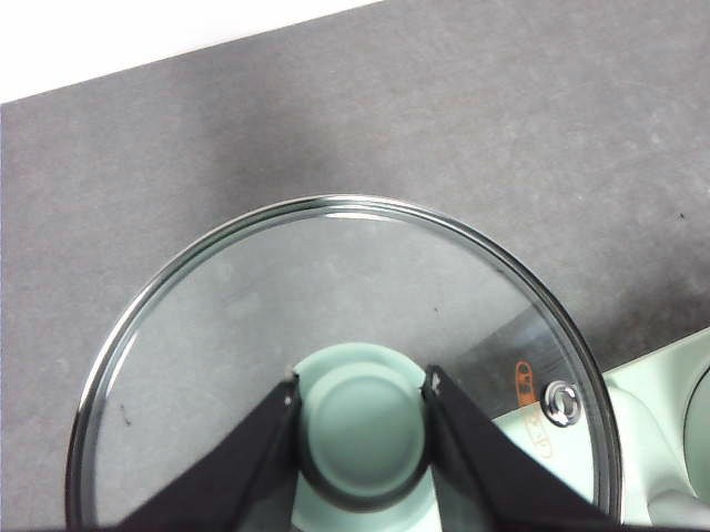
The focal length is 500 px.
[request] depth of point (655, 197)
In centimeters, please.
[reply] 42.1 centimetres
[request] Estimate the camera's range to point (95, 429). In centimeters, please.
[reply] 13.9 centimetres
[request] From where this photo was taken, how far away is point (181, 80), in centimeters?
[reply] 43.6 centimetres
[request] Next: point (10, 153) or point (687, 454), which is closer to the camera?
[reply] point (687, 454)
